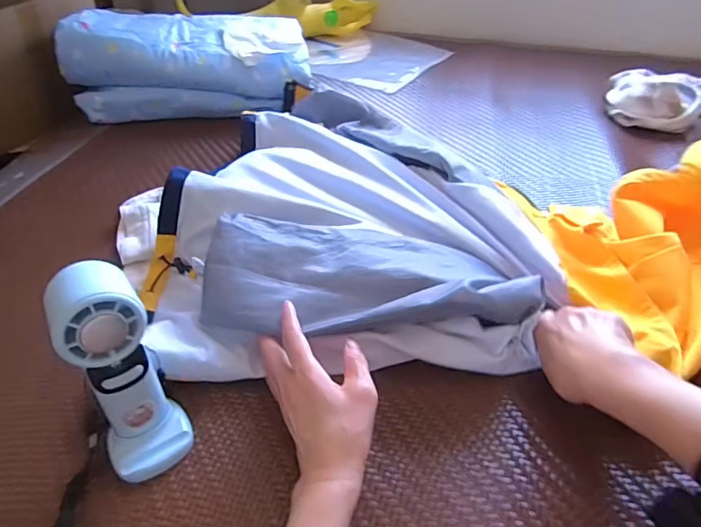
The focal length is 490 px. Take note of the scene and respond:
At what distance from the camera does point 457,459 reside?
427 millimetres

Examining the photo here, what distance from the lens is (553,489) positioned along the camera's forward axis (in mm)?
415

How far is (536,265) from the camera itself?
543 millimetres

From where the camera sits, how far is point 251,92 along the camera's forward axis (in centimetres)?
84.2

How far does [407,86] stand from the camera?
101.4 cm

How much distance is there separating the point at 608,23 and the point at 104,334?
1.59m

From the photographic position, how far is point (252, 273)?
0.47 m

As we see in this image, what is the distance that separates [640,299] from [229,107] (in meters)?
0.68

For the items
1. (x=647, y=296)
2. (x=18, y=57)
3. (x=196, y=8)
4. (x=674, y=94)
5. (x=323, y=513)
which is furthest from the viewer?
(x=196, y=8)

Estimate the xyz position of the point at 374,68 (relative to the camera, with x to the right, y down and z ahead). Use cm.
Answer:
(5.2, -42.9, 106.7)

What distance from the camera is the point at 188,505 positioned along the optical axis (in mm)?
385

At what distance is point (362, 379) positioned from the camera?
40.1 cm

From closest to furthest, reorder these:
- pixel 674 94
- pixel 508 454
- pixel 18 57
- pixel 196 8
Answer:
pixel 508 454 < pixel 18 57 < pixel 674 94 < pixel 196 8

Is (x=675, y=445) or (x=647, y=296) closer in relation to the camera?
(x=675, y=445)

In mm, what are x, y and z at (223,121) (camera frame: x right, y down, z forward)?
(-230, -257, 864)

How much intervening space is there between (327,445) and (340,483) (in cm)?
2.7

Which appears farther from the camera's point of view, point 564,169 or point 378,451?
point 564,169

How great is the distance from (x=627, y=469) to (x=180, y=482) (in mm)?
366

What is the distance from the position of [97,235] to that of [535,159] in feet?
2.22

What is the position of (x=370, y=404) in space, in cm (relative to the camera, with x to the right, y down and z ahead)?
(1.5, 10.8, 38.8)

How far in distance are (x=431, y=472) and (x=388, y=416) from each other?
0.188 feet

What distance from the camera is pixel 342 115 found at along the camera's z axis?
2.555 feet

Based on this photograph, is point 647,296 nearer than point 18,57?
Yes
